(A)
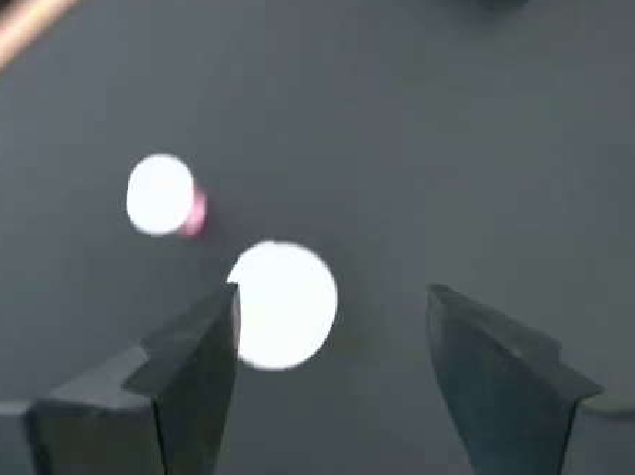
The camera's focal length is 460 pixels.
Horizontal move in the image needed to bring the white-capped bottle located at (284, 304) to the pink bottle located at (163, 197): left.
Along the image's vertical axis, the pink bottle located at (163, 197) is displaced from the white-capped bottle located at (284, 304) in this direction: up.
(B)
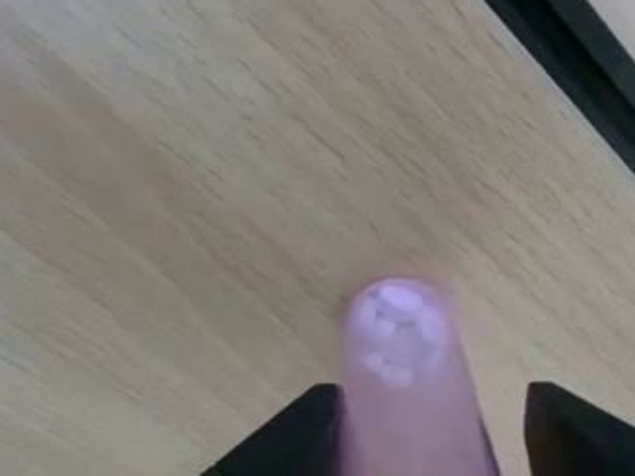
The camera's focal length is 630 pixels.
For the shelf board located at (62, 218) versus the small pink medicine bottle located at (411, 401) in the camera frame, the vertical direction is up.
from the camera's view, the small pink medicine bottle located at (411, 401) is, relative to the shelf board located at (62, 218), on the right.
